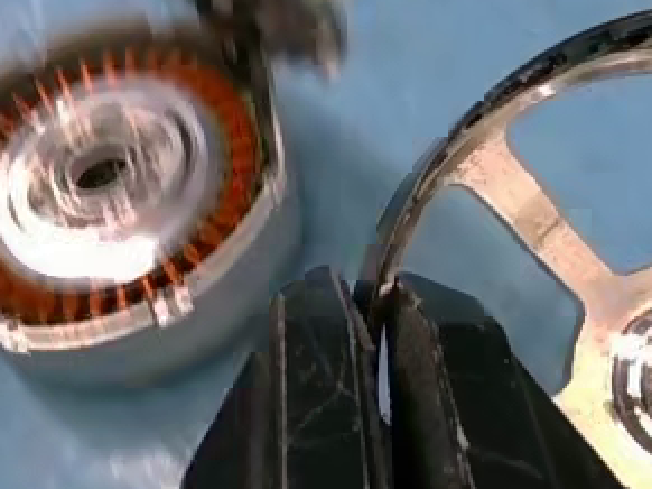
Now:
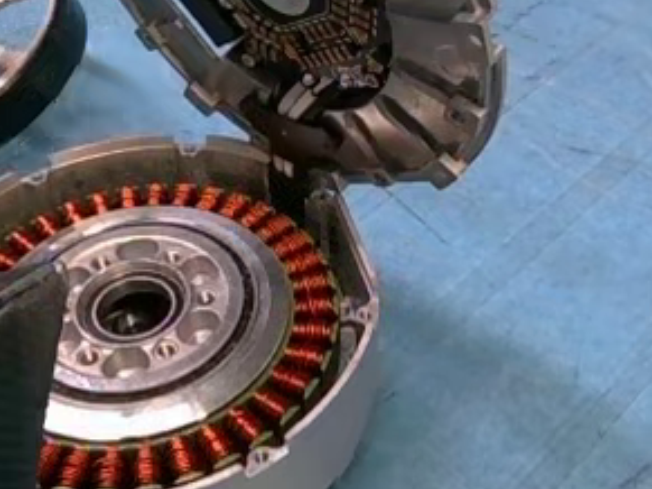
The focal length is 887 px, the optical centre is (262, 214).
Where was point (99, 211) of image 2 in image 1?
[83, 81]
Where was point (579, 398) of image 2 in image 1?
[475, 232]
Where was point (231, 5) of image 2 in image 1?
out of view
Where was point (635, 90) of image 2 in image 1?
out of view
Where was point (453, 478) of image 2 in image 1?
hidden
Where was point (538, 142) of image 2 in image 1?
out of view
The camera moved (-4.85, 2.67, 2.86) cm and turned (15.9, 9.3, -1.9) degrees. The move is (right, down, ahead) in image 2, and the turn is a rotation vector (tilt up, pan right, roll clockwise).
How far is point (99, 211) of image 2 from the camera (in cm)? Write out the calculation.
Match in image 1: (83, 81)
Lens distortion: small
With the camera's turn undone = (83, 81) rotated by (-15.9, -9.3, 1.9) degrees = (-73, 320)
Parallax in x = -73 - 99 = -172 px
Pixels from centre = -73 - 262 = -335 px
Depth = (focal length * move right - pixels from centre * move ahead) / parallax = (887 * (-4.85) - (-335) * 2.86) / (-172) = (-4301.95 - (-958.1)) / (-172) = -3343.85 / (-172) = 19.4 cm
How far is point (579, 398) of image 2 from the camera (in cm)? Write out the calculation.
Match in image 1: (475, 232)
Lens distortion: small
With the camera's turn undone = (475, 232) rotated by (-15.9, -9.3, 1.9) degrees = (328, 488)
Parallax in x = 328 - 579 = -251 px
Pixels from centre = 328 - 262 = 66 px
Depth = (focal length * move right - pixels from centre * move ahead) / parallax = (887 * (-4.85) - 66 * 2.86) / (-251) = (-4301.95 - 188.76) / (-251) = -4490.71 / (-251) = 17.9 cm
